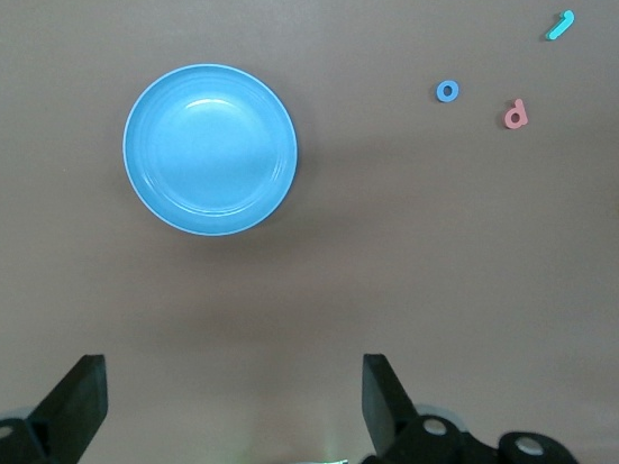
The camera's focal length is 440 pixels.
Q1. Could a parallel gripper set to 10cm close around the blue plate?
A1. No.

